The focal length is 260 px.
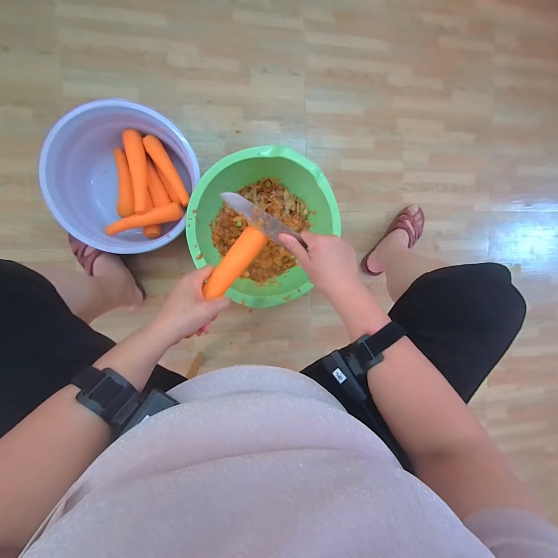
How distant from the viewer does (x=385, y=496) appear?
0.502 feet

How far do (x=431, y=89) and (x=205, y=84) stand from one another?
640 mm

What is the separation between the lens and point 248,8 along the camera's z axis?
25.87 inches

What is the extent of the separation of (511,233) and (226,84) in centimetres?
97.7

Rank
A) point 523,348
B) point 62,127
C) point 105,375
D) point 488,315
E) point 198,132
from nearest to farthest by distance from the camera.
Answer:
1. point 105,375
2. point 488,315
3. point 62,127
4. point 198,132
5. point 523,348

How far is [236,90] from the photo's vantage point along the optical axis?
65.6cm

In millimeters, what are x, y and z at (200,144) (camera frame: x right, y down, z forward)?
(-204, -348, 665)

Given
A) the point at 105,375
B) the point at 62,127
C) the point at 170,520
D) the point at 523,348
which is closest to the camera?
the point at 170,520

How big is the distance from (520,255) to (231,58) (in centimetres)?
105.6

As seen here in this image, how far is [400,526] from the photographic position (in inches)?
5.56

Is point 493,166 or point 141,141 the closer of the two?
point 141,141

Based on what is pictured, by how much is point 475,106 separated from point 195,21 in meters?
0.827

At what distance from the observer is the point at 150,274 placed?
2.093 feet

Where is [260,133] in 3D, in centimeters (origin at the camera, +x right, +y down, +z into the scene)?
(-5.0, -38.4, 68.0)

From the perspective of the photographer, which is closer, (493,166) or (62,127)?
(62,127)

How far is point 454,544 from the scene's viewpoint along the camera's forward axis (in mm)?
140

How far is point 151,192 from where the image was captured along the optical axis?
60.7 cm

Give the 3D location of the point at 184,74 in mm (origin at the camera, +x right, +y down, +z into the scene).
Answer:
(-232, -503, 632)

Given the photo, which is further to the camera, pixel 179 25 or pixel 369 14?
pixel 369 14

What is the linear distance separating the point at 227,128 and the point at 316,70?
29.3cm

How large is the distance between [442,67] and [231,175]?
721mm

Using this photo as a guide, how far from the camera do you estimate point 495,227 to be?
833mm

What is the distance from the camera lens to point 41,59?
626 mm
